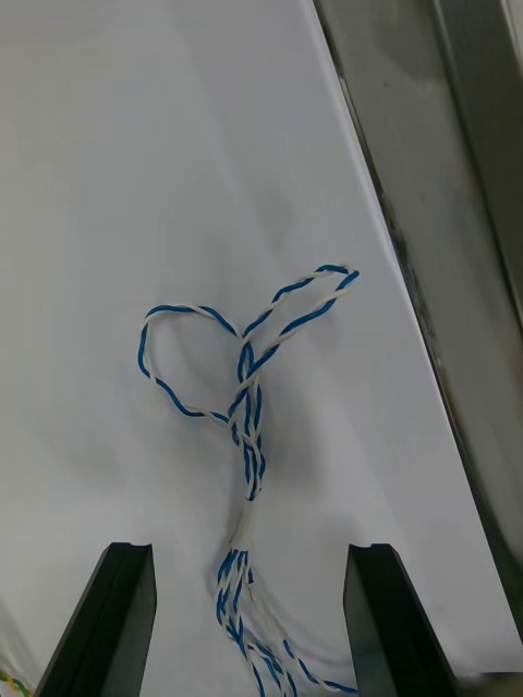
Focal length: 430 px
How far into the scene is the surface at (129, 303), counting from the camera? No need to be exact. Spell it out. Eleven centimetres.
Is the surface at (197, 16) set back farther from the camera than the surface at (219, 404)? No.
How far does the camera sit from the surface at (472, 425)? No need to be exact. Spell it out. Twelve centimetres.
